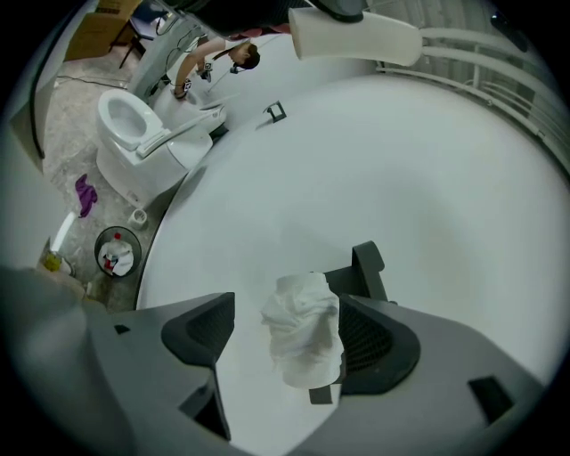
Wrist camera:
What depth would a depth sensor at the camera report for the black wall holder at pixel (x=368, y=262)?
4.4 in

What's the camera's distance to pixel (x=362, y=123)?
14.6 in

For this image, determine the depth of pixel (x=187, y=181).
33.6 in

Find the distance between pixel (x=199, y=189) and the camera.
24.8 in

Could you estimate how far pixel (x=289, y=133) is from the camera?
21.0 in

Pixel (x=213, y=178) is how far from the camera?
24.3 in

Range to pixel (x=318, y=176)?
12.3 in

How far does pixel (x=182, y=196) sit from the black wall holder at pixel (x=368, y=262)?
38.7 in

